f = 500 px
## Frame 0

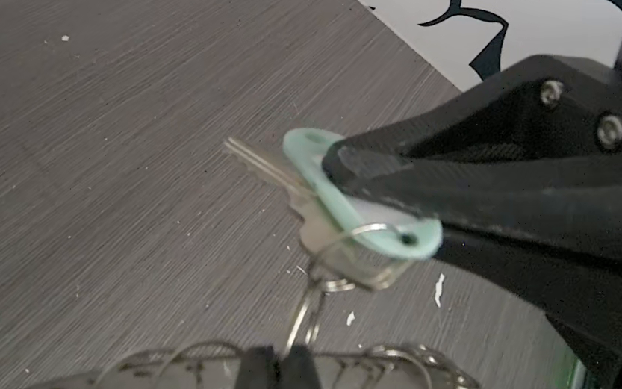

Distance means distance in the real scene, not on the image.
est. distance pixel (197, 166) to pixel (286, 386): 17 inches
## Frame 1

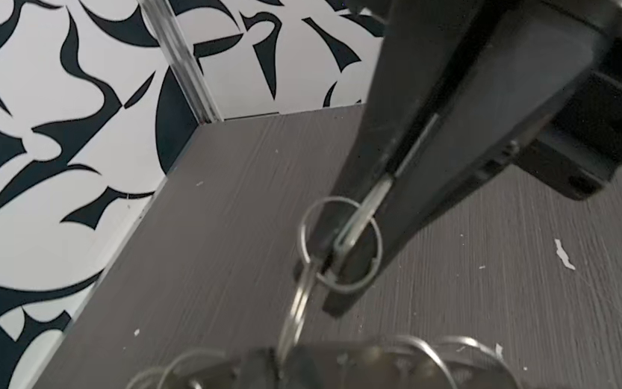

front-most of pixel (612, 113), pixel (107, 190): Pixel (612, 113)
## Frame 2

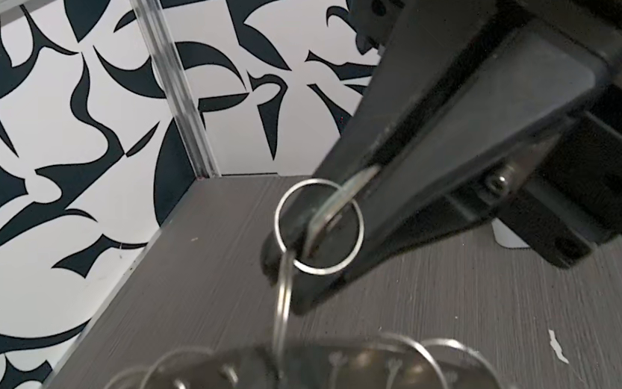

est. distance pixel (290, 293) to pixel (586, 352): 19 inches
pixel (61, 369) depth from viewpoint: 26 inches
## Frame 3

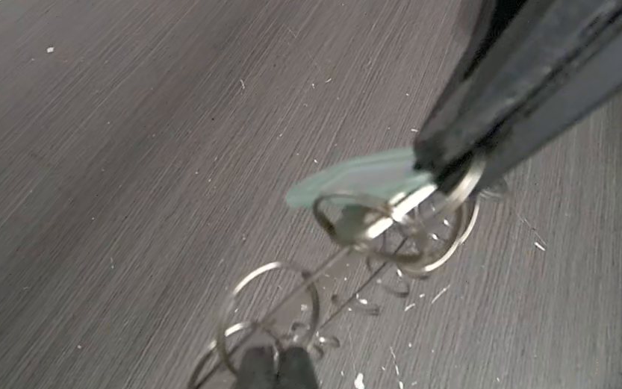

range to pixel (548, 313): 16 inches
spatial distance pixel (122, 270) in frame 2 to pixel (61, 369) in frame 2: 7 inches
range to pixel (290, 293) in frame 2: 4 inches
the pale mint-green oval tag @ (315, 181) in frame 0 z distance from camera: 4 inches
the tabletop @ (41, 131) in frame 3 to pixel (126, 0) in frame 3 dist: 7 inches
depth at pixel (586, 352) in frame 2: 20 inches
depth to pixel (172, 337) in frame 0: 16 inches
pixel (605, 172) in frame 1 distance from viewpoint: 6 inches
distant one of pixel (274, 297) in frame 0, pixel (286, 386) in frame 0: Pixel (274, 297) in frame 0
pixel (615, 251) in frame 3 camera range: 18 inches
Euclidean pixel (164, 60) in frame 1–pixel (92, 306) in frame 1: 17 inches
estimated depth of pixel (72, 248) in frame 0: 16 inches
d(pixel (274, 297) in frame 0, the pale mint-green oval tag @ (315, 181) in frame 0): 15 inches
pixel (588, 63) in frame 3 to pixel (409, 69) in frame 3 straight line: 18 inches
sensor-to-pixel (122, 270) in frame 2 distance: 32 inches
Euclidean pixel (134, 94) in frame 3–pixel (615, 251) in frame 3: 17 inches
